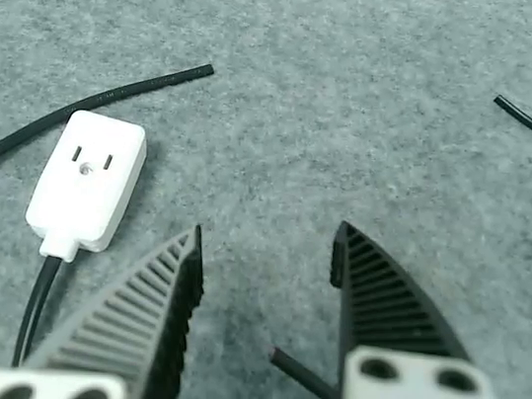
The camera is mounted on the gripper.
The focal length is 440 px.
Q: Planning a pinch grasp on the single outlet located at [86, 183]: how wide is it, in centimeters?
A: 3.1 cm
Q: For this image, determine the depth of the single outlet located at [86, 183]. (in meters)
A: 0.159 m
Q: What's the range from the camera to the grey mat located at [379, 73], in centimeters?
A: 24.0 cm
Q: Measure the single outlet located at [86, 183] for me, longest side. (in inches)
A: 1.9 in
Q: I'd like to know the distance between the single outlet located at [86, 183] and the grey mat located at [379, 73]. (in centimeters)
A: 16.2 cm
